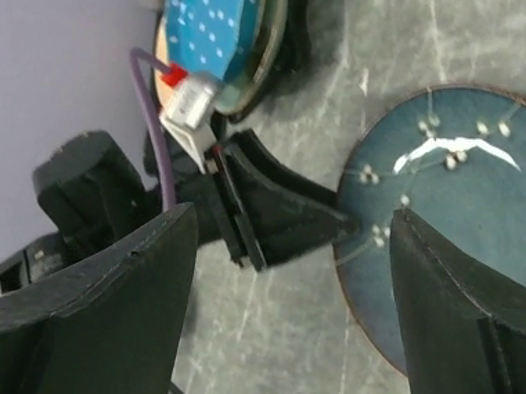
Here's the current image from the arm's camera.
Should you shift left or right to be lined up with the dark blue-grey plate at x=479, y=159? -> right
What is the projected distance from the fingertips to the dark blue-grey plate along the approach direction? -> about 15.0 centimetres
